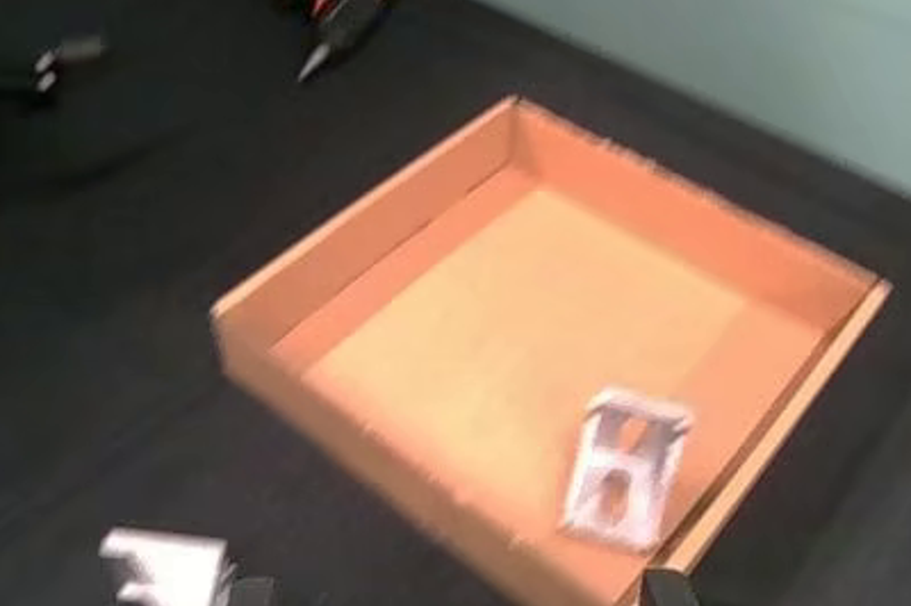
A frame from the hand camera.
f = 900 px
Q: How wide should I open the fingers to get around the box located at (531, 267)?
[A] 13.3 inches [B] 7.9 inches
A: B
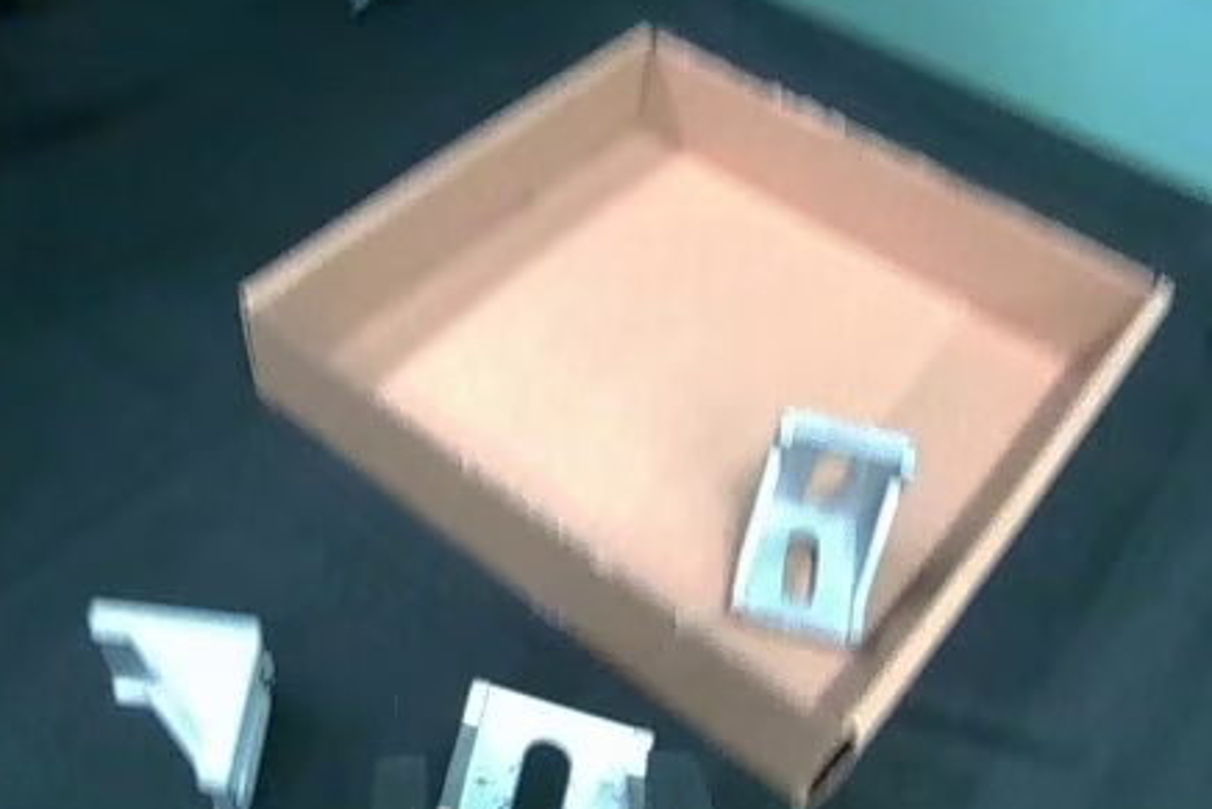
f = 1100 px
Q: How wide should I open the fingers to get around the tan box located at (557, 337)?
[A] 8.0 inches [B] 4.6 inches
A: A
